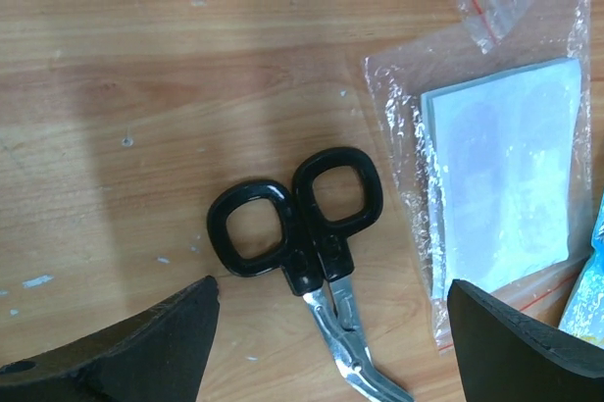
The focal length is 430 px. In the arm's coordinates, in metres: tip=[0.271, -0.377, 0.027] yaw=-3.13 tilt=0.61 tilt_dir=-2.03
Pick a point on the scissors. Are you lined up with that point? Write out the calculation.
Scissors: at (312, 254)
Going straight down, the gripper lands at: (324, 277)
Offset right in the image ≈ -0.005 m
Offset up in the image ≈ 0.010 m
Image right, in the arm's axes = (cos(yaw), sin(yaw)) = (cos(-3.13), sin(-3.13)) = (-1.000, -0.012)
Image up, in the arm's axes = (-sin(yaw), cos(yaw)) = (0.012, -1.000)
Move = offset right × image right + offset up × image up = -0.005 × (-1.000, -0.012) + 0.010 × (0.012, -1.000) = (0.005, -0.010) m
Goal = tip + move = (0.271, -0.377) + (0.005, -0.010) = (0.276, -0.387) m
Length of the move = √(0.005² + (-0.010)²) = 0.011 m
Lined up (within 0.02 m)? 0.011 < 0.02, so yes
